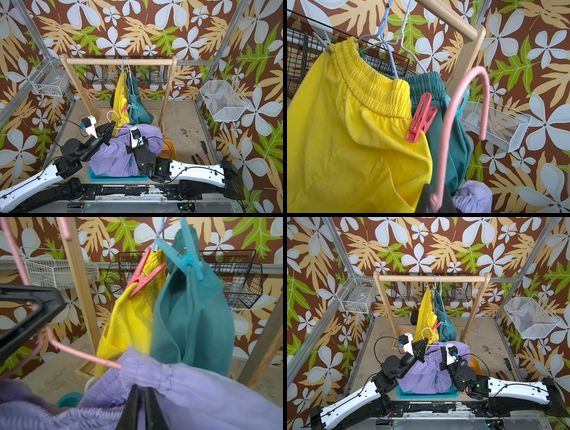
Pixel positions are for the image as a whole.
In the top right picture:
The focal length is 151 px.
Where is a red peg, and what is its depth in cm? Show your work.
Pixel: (421, 117)
Endpoints: (414, 142), (432, 97)
Size in the image = √((432 - 414)² + (142 - 97)²) = 48 px
Physical size ≈ 5.2 cm
Depth = focal length × physical size / size in the image = 151 × 5.2 / 48 = 16.4 cm
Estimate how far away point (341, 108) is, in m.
0.227
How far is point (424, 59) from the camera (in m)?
0.729
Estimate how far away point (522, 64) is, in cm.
67.8
